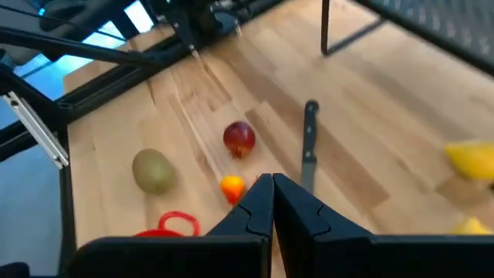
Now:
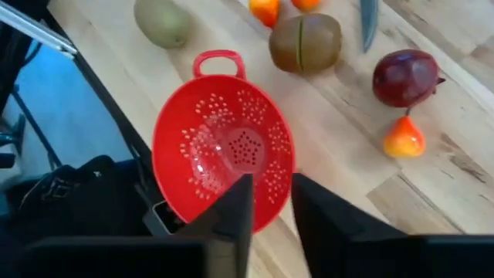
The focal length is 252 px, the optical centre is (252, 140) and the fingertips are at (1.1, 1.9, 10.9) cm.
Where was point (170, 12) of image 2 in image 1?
[161, 168]
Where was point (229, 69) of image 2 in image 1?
[187, 230]
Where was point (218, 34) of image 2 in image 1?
[191, 195]
